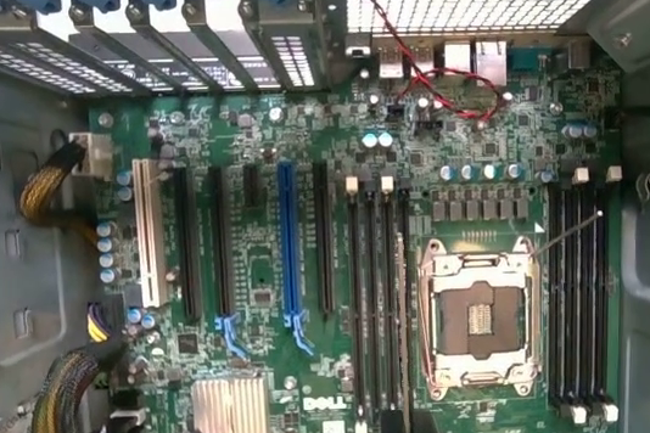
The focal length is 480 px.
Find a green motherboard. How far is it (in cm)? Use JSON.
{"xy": [297, 318], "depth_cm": 28.2}
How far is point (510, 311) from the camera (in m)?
0.302
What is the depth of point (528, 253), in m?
0.299
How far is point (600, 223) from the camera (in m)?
0.297
